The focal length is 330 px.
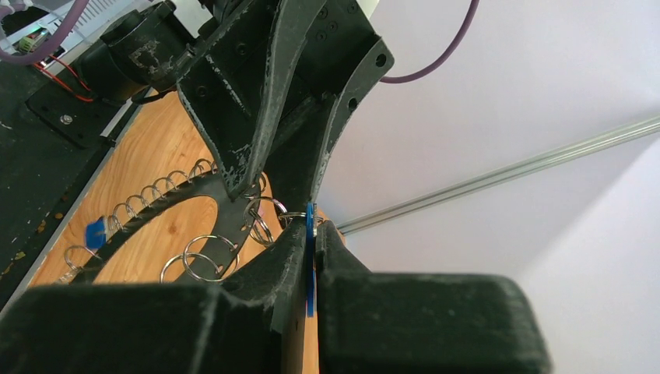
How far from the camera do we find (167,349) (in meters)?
0.030

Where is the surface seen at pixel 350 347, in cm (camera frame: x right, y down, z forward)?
(0.2, 1.5, 3.0)

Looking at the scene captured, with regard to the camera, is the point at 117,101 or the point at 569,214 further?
the point at 569,214

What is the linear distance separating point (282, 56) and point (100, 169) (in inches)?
13.64

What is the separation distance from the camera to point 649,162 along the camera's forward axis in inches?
31.06

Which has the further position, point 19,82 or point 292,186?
point 19,82

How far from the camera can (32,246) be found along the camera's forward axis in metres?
0.307

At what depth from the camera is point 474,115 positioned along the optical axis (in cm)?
82.2

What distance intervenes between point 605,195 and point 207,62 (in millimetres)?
963

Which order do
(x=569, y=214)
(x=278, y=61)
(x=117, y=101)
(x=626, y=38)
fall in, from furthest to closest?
(x=569, y=214) → (x=626, y=38) → (x=117, y=101) → (x=278, y=61)

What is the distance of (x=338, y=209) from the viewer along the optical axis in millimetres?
1048

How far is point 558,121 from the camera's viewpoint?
841 millimetres

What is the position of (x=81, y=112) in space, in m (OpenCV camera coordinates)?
(-0.285, -0.084, 0.384)

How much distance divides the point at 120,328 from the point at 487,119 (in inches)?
36.24

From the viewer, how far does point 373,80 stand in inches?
7.76

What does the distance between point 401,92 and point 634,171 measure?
594 millimetres

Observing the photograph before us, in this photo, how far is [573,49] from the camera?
2.328 ft
